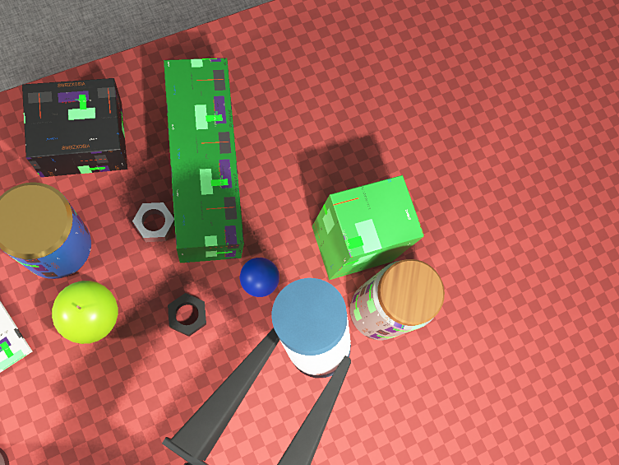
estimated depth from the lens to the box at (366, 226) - 650 millimetres
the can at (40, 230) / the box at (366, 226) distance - 303 millimetres
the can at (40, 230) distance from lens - 621 millimetres
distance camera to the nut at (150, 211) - 737 millimetres
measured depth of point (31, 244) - 617 millimetres
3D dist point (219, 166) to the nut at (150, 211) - 100 millimetres
